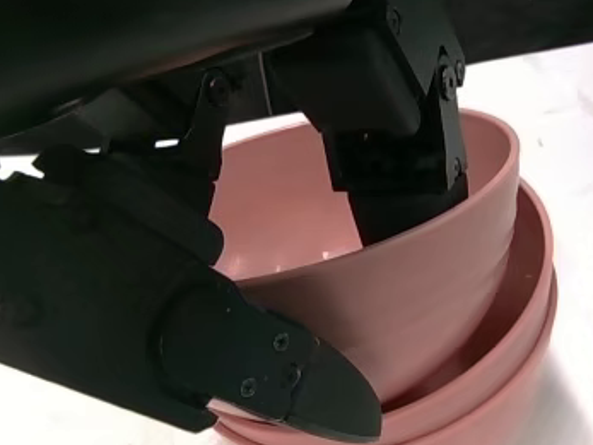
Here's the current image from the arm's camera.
> Who's closer to the camera, the spot at [313, 69] or the spot at [202, 26]?
The spot at [202, 26]
> What's the camera's distance to the spot at [163, 247]? Report lengths in millimeters. Roughly is fine.
Around 99 mm
> From the camera, how far is the spot at [578, 199]? Report lengths in millimeters. Roughly is fine.
Around 346 mm
> Which sits closer to the camera, the spot at [573, 425] or the spot at [21, 283], in this frame?
The spot at [21, 283]
